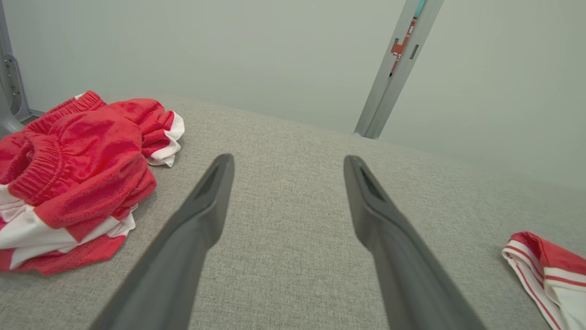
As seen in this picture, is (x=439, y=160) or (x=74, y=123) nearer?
(x=74, y=123)

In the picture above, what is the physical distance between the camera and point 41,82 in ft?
2.384

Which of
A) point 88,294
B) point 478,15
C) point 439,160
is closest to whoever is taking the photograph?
point 88,294

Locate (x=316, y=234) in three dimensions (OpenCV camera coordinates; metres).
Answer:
(0.021, 0.063, 0.254)

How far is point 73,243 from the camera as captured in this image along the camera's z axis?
0.581 ft

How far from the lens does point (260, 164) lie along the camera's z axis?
1.047ft

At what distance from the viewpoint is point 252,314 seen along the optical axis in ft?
0.620

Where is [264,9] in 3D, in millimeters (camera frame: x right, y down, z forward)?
(-67, -361, 618)

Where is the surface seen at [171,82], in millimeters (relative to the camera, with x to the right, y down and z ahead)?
(-328, -222, 718)

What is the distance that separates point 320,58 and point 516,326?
1.986ft

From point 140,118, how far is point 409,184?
0.326 m

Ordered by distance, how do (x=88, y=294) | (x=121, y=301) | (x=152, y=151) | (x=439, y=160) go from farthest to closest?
(x=439, y=160), (x=152, y=151), (x=88, y=294), (x=121, y=301)

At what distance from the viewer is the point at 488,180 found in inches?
17.56

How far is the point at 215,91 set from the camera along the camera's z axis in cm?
72.9

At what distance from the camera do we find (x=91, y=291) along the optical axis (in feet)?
0.573

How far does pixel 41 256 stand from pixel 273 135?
0.278 m

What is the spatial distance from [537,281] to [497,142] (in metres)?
0.640

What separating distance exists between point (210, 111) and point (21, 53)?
708 mm

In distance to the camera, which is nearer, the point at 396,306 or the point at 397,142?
the point at 396,306

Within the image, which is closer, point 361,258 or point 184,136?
point 361,258

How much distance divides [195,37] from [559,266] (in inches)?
29.32

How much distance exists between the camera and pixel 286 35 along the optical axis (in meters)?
0.648

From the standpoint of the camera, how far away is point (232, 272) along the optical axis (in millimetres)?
208
